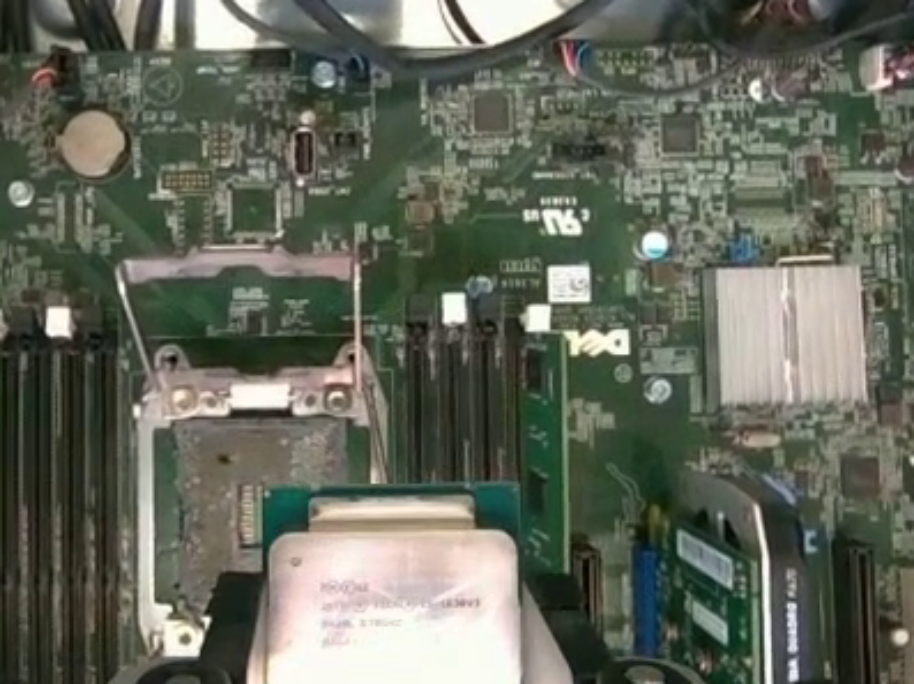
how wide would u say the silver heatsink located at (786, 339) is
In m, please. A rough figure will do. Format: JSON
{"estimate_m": 0.04}
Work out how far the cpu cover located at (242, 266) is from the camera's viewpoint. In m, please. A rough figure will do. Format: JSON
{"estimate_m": 0.28}
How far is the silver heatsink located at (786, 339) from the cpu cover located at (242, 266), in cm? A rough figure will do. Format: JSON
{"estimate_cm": 16}
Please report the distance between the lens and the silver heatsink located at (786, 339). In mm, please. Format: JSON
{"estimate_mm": 268}
